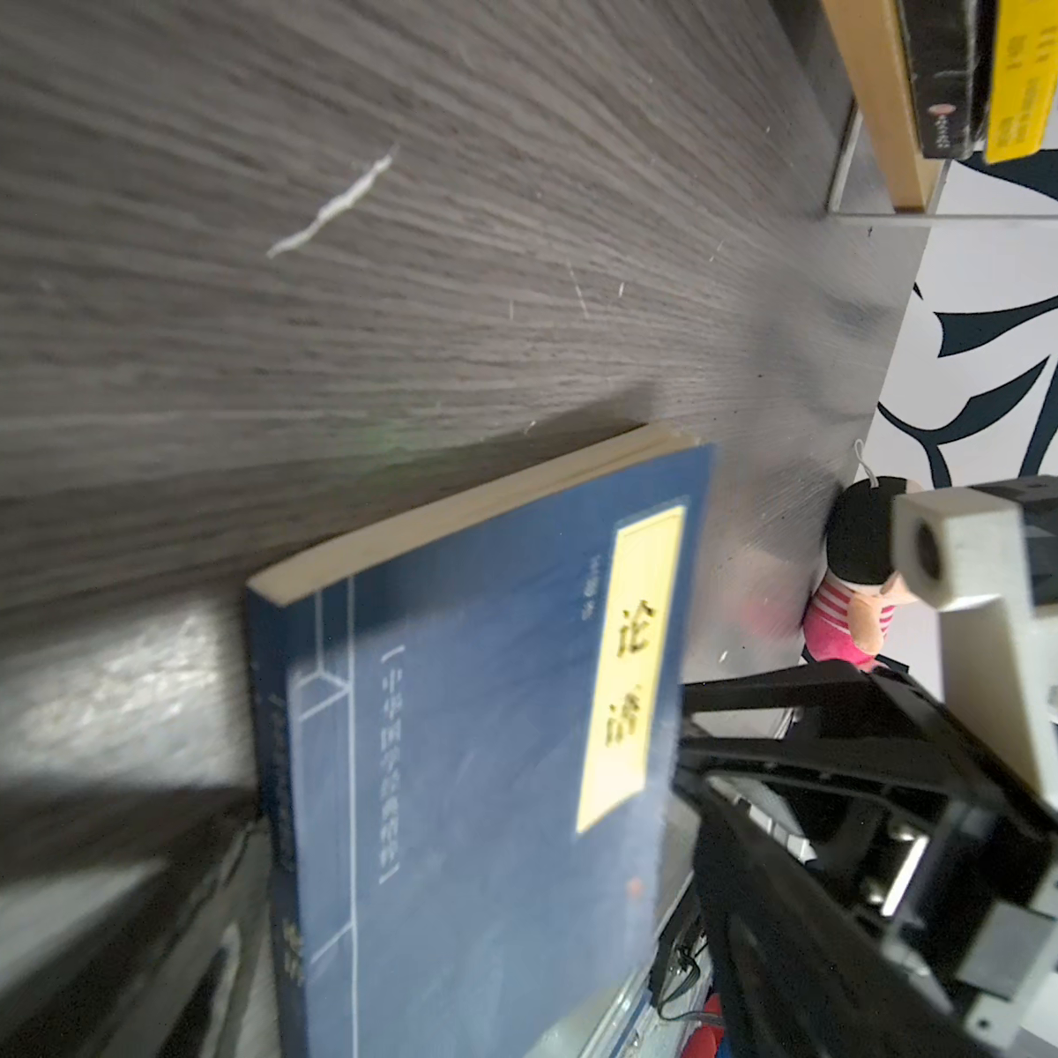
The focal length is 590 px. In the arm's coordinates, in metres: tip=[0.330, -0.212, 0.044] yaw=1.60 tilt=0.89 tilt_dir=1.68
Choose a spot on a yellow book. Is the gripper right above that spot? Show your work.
Yellow book: at (1029, 71)
Where the gripper would land: (403, 791)
Offset right in the image ≈ 0.157 m
Offset up in the image ≈ 0.117 m
Image right, in the arm's axes = (cos(yaw), sin(yaw)) = (cos(1.60), sin(1.60)) = (-0.029, 1.000)
Image up, in the arm's axes = (-sin(yaw), cos(yaw)) = (-1.000, -0.029)
Move = offset right * image right + offset up * image up = 0.157 * (-0.029, 1.000) + 0.117 * (-1.000, -0.029) = (-0.122, 0.154) m
New position = tip + move = (0.330, -0.212) + (-0.122, 0.154) = (0.208, -0.058) m
Length of the move = sqrt((-0.122)^2 + 0.154^2) = 0.196 m
Lined up (within 0.02 m)? 0.196 >= 0.02, so no
